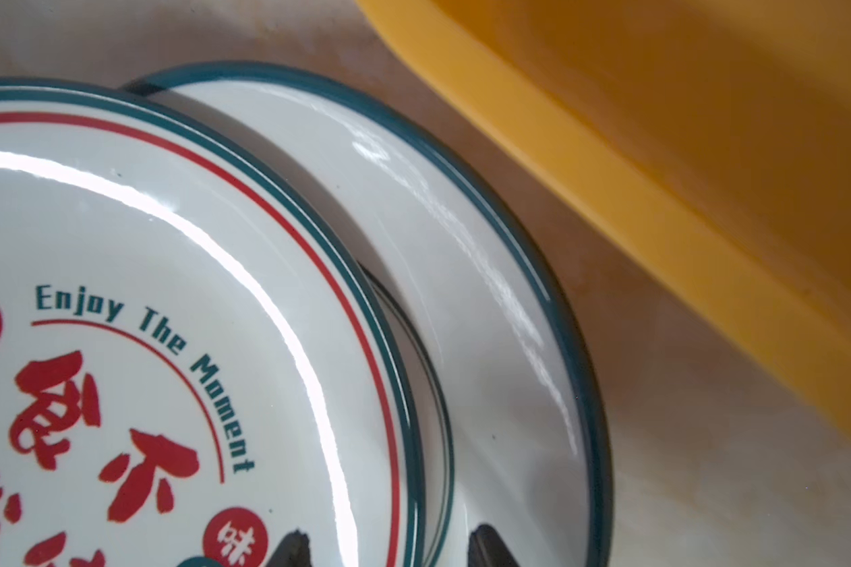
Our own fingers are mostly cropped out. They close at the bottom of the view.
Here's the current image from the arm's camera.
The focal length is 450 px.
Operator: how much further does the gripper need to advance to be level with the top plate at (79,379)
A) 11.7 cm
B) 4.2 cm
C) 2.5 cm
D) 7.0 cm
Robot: B
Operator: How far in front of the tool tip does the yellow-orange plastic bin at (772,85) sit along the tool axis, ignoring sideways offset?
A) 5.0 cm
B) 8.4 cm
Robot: A
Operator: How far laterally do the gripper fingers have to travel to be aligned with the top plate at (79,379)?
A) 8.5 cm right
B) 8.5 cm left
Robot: B
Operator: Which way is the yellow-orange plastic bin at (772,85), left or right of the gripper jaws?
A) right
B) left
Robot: A
